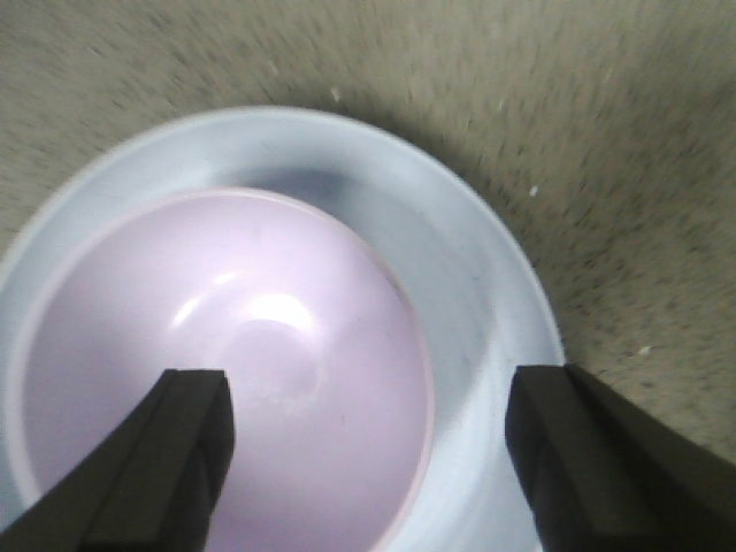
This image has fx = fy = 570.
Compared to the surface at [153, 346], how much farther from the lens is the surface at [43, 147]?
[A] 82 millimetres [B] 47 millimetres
[B]
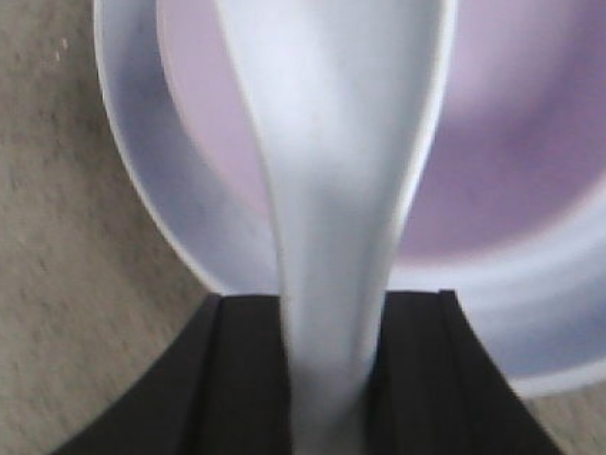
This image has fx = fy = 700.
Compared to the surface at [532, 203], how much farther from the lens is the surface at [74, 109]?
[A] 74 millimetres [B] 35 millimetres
[A]
